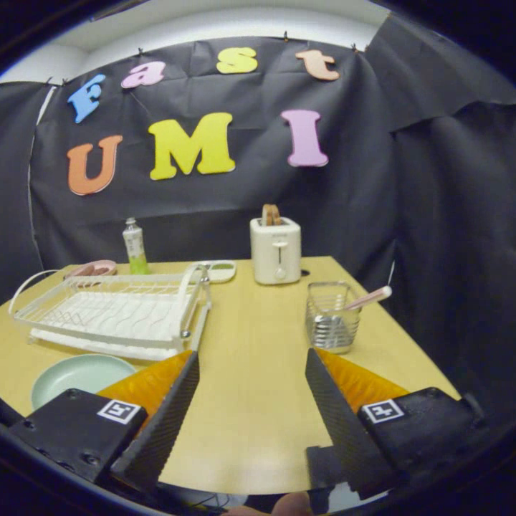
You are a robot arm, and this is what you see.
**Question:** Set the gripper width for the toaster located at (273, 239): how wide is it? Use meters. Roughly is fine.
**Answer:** around 0.13 meters

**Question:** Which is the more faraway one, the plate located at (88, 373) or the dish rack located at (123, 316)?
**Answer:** the dish rack

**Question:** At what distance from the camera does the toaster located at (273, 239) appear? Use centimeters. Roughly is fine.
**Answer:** around 57 centimeters

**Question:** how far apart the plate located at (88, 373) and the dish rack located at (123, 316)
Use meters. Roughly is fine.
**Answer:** around 0.19 meters

